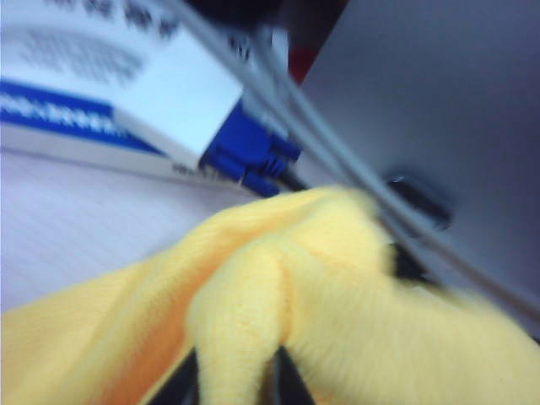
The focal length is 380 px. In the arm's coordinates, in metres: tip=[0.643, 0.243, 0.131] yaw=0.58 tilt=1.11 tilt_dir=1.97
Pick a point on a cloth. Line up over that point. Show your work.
Cloth: pixel (288, 270)
Where the gripper would land: (238, 350)
Error right in the picture ≈ 0.016 m
Error up in the picture ≈ 0.026 m
Picture right, in the arm's axes = (cos(yaw), sin(yaw)) = (cos(0.58), sin(0.58)) = (0.836, 0.548)
Picture up, in the arm's axes = (-sin(yaw), cos(yaw)) = (-0.548, 0.836)
Move = error right × picture right + error up × picture up = 0.016 × (0.836, 0.548) + 0.026 × (-0.548, 0.836) = (-0.001, 0.031) m
Goal = tip + move = (0.643, 0.243) + (-0.001, 0.031) = (0.642, 0.274) m
Length of the move = √((-0.001)² + 0.031²) = 0.031 m
Already lined up (within 0.02 m)? 0.031 ≥ 0.02, so no
